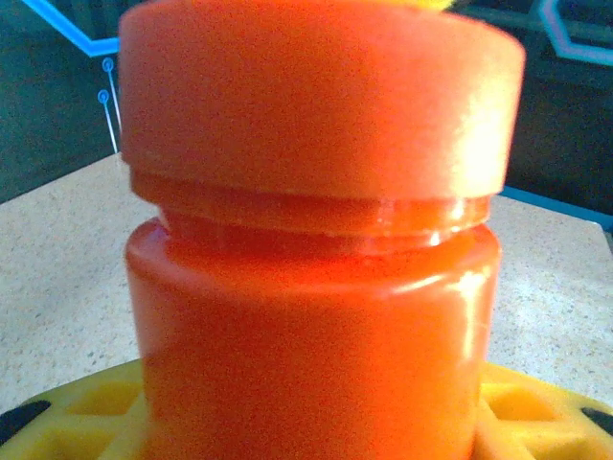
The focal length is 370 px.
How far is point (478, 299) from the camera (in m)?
0.052
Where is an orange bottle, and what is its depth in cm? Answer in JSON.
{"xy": [316, 146], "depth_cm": 4.4}
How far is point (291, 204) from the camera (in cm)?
4.7
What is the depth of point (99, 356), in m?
0.298
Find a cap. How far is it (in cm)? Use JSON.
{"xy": [337, 100], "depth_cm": 4.3}
